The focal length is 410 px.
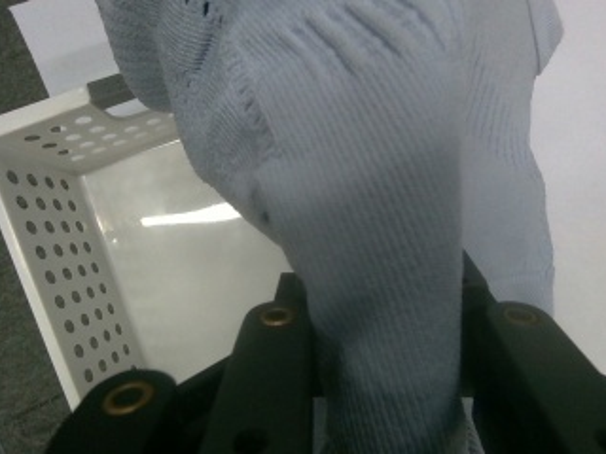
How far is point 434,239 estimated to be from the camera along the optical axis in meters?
0.07

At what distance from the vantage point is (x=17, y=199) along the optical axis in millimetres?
240

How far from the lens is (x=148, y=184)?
1.028 ft

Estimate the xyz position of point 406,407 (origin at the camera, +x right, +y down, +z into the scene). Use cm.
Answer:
(1.9, 3.2, 7.2)

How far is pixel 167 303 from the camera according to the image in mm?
313

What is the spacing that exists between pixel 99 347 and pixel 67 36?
0.733ft

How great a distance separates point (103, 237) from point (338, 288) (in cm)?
28.1

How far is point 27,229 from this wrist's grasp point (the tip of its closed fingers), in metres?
0.21

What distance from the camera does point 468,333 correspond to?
0.08 metres

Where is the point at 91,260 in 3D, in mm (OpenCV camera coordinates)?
(-142, 22, 289)

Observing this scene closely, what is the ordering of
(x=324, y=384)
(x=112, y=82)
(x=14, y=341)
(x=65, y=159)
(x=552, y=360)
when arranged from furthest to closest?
(x=14, y=341) > (x=65, y=159) > (x=112, y=82) > (x=324, y=384) > (x=552, y=360)

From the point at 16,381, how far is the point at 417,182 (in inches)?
47.24

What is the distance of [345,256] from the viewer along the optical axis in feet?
0.24

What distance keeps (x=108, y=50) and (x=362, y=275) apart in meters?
0.32

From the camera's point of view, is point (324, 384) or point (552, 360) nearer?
point (552, 360)

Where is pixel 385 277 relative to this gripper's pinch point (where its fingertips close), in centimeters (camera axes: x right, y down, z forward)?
(-0.4, 0.1, -4.2)

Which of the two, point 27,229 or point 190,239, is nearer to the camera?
point 27,229

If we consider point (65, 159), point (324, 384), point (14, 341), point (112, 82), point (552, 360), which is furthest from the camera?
point (14, 341)

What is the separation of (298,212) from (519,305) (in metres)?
0.04

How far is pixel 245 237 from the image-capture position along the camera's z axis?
31.4 centimetres

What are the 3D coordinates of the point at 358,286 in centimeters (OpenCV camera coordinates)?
(1.0, 1.1, 7.2)

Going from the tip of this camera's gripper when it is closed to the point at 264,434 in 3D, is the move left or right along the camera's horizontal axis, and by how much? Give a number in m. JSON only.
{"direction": "left", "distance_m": 0.023}

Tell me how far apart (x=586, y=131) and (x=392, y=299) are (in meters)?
0.35

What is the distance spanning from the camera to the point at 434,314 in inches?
2.80

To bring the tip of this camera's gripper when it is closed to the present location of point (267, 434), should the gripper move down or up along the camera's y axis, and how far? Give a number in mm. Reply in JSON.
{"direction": "down", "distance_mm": 18}

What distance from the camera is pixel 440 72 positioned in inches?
2.67

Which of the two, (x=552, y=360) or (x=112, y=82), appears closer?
(x=552, y=360)
